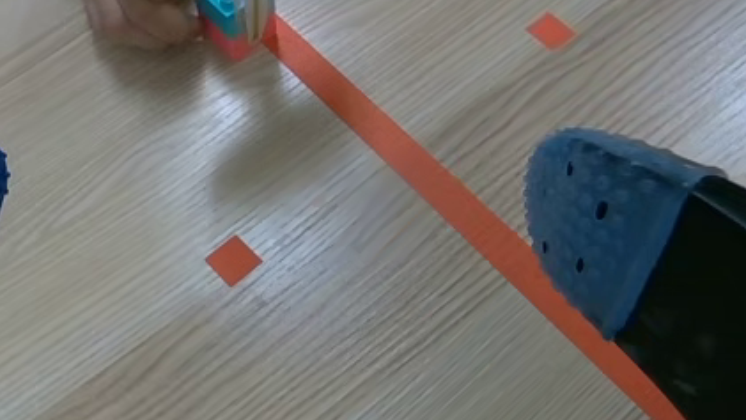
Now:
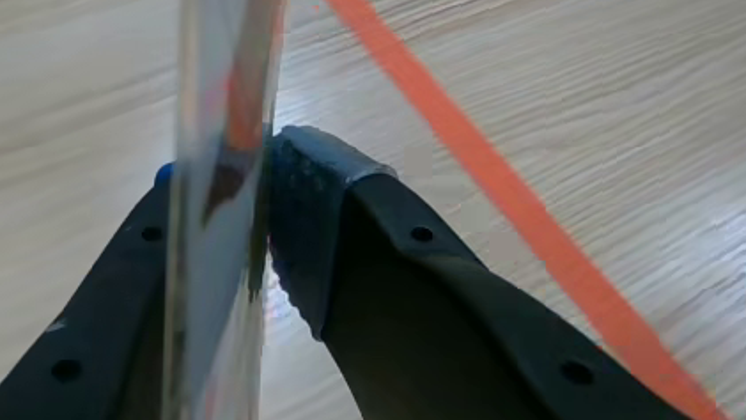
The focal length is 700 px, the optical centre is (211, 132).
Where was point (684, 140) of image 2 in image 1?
out of view
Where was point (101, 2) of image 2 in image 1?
out of view
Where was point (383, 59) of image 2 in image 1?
out of view
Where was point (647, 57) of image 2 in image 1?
out of view
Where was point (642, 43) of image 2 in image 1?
out of view
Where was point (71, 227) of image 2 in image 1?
out of view
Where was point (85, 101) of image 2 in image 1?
out of view
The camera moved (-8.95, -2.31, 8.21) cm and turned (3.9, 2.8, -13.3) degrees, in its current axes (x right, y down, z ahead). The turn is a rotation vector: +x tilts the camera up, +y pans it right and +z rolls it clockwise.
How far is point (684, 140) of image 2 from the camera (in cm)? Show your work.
Match in image 1: out of view, so can't triangulate
Depth ≈ 33.2 cm
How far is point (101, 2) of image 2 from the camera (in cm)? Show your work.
Match in image 1: out of view, so can't triangulate
Depth ≈ 37.0 cm
